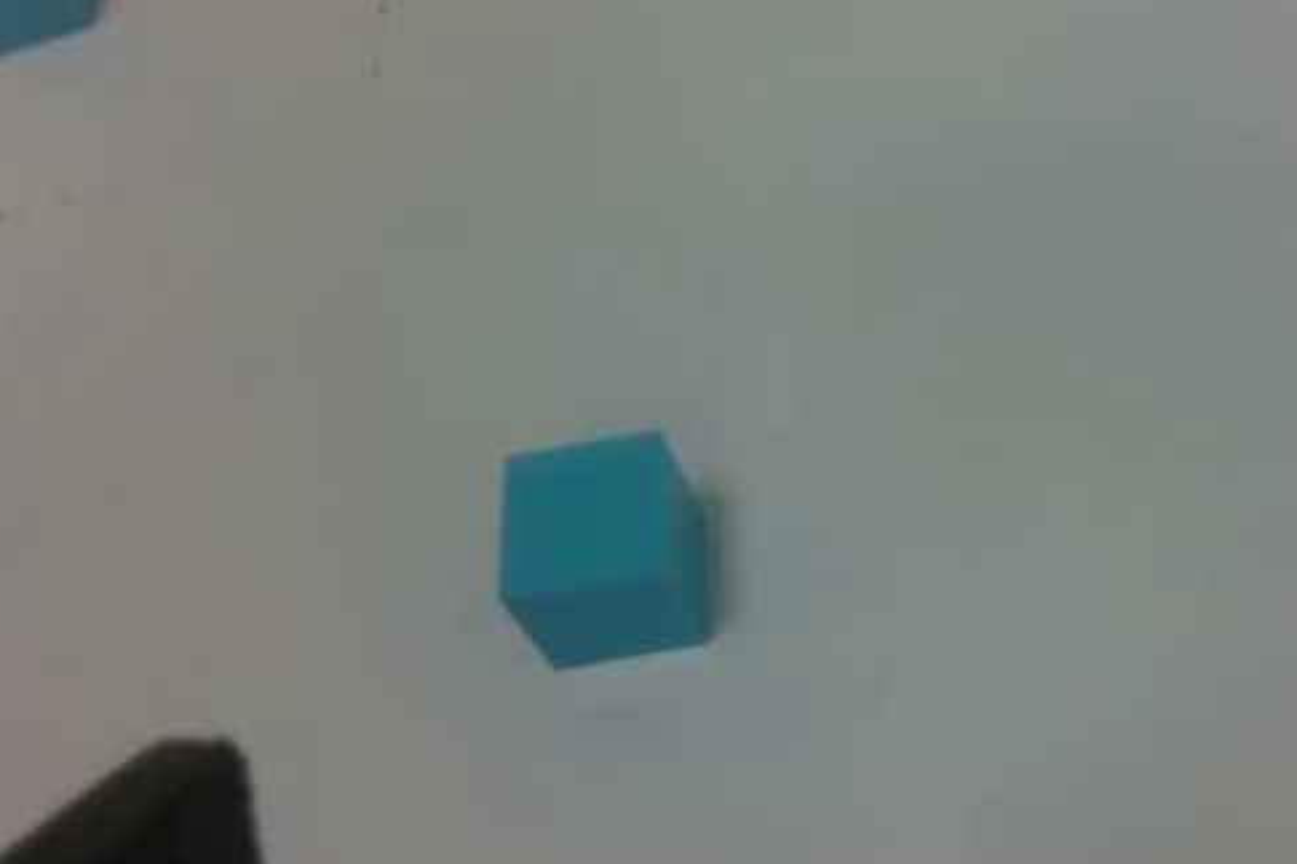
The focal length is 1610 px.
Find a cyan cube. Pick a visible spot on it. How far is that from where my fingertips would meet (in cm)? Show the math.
Where the fingertips would meet: pixel (867, 801), depth ≈ 12.0 cm
Cyan cube: pixel (603, 547), depth ≈ 39.0 cm
Ahead = object depth − fingertip depth = 39.0 − 12.0 = 27.0 cm
Right of the fingertips ≈ -5.3 cm
Down from the fingertips ≈ 0.8 cm
Straight-line distance = √(ahead² + right² + down²) = √(27.0² + (-5.3)² + 0.8²) = 27.5 cm
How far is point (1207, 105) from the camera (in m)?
0.50
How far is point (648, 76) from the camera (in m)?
0.56
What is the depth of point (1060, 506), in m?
0.42
